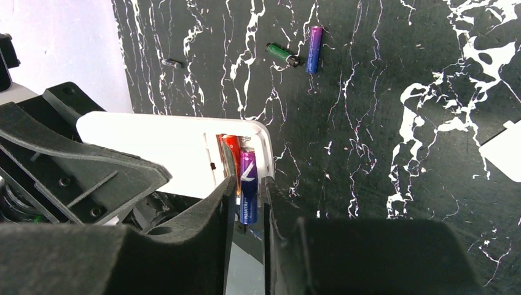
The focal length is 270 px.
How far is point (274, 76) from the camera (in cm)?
30.6
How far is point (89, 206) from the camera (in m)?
0.186
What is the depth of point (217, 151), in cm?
15.0
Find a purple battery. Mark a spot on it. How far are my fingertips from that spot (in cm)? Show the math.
Where the fingertips would meet: pixel (246, 181), depth ≈ 14.9 cm
Purple battery: pixel (315, 30), depth ≈ 24.5 cm
Ahead = object depth − fingertip depth = 24.5 − 14.9 = 9.6 cm
Right of the fingertips ≈ 5.8 cm
Down from the fingertips ≈ -12.8 cm
Distance = √(ahead² + right² + down²) = √(9.6² + 5.8² + (-12.8)²) = 17.0 cm
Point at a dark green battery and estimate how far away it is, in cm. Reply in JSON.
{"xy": [276, 50], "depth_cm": 28.2}
